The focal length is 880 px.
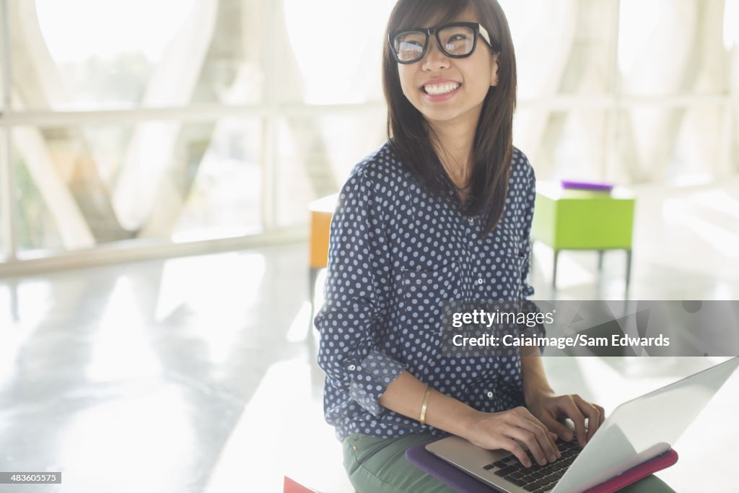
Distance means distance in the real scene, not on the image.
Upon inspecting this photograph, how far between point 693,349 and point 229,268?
154 inches

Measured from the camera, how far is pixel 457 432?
167cm

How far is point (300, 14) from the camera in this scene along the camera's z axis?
7.01m

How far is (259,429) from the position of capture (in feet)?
11.1

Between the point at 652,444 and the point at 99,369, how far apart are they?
2.94m

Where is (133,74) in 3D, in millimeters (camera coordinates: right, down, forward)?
(-1671, -1218, 6277)

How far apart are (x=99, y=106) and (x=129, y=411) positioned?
123 inches

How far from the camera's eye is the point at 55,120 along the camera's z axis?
225 inches

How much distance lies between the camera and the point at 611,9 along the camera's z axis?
343 inches

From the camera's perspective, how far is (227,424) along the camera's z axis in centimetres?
341

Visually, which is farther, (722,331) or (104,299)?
(104,299)

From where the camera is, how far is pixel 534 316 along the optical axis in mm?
2039

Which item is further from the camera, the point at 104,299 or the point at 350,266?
the point at 104,299

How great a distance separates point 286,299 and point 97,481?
230 cm

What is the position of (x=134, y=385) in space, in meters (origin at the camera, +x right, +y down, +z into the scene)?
(-1.00, 0.59, 3.78)

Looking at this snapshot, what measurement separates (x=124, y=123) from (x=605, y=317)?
4.84 m

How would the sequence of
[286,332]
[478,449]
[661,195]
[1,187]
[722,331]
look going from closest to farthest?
[478,449]
[722,331]
[286,332]
[1,187]
[661,195]

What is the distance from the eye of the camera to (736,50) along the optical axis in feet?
32.3

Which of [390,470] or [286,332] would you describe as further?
[286,332]

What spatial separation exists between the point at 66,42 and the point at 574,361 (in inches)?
157

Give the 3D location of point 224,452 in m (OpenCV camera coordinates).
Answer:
(-0.52, 0.74, 3.17)

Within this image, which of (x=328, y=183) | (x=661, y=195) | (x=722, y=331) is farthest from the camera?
(x=661, y=195)

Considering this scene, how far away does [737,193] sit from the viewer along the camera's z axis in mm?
9094
